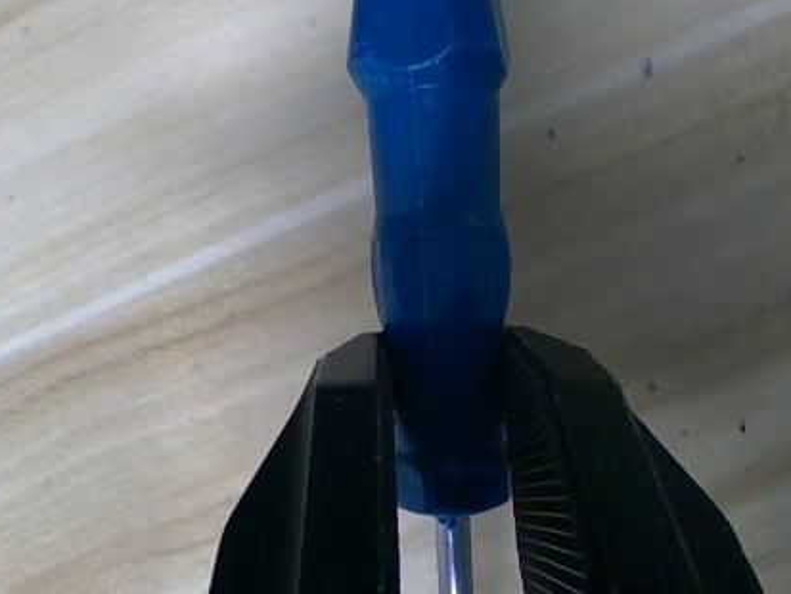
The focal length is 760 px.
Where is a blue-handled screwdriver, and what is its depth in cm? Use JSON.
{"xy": [429, 117], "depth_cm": 9.4}
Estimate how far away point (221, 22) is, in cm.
16.5
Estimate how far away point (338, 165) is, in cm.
15.6
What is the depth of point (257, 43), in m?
0.163
